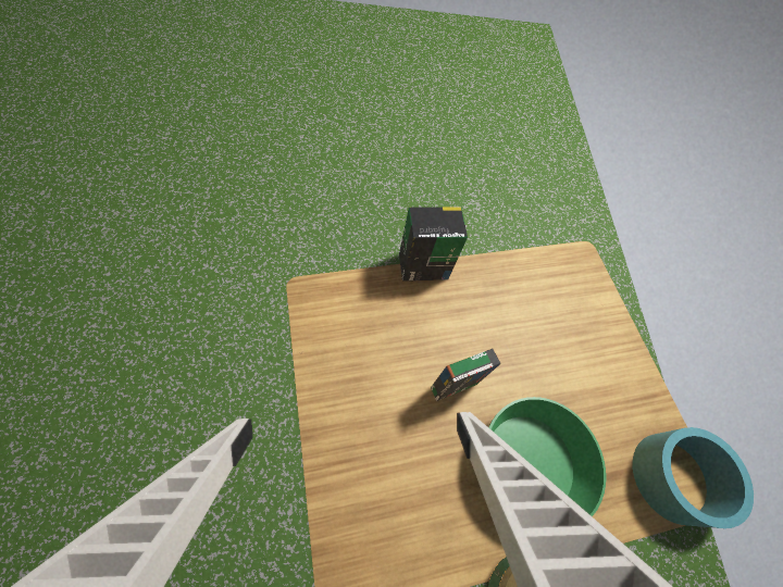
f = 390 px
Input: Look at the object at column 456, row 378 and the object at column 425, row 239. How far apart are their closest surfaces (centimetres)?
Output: 12.8
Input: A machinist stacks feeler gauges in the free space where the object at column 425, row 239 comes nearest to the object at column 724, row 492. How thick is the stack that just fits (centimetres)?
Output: 29.5
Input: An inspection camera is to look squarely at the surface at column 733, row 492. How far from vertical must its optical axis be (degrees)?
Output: 90
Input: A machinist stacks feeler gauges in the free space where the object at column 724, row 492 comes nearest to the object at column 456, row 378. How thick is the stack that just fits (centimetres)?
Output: 19.2
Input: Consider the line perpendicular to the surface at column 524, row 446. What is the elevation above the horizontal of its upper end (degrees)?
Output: 90
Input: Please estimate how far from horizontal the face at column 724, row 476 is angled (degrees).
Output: 90
